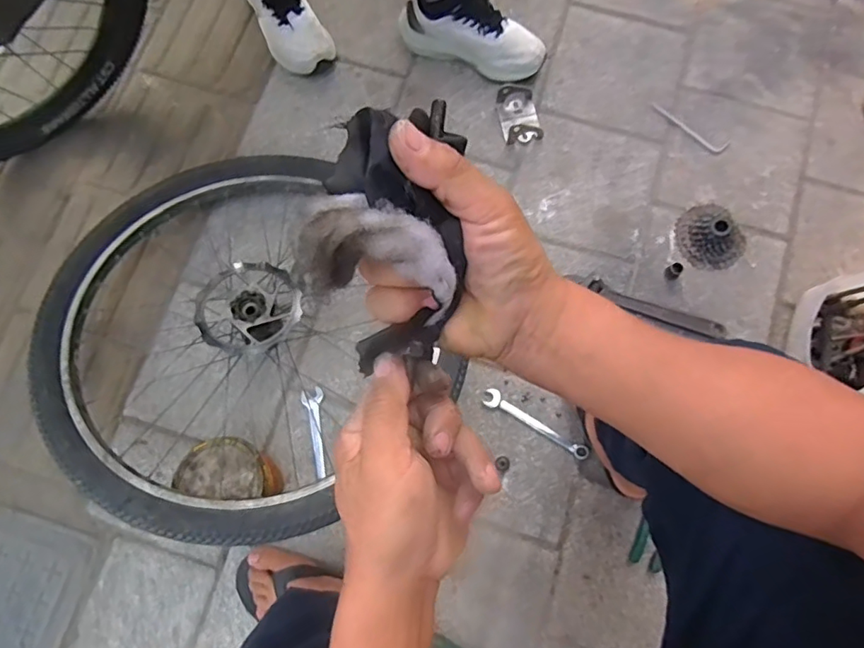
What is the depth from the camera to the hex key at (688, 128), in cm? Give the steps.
Edges: (651, 105), (727, 148)
Physical size across the line of sight ≈ 15.4 cm
Size in pixels = √((727 - 651)² + (148 - 105)²) = 87 px
Focal length ≈ 540 px
Distance from the camera = focal length · physical size / size in pixels = 540 · 15.4 / 87 = 95.6 cm
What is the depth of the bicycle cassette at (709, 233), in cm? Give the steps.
Edges: (672, 238), (746, 238)
Physical size across the line of sight ≈ 12.2 cm
Size in pixels = 746 - 672 = 74 px
Distance from the camera = focal length · physical size / size in pixels = 540 · 12.2 / 74 = 89.0 cm
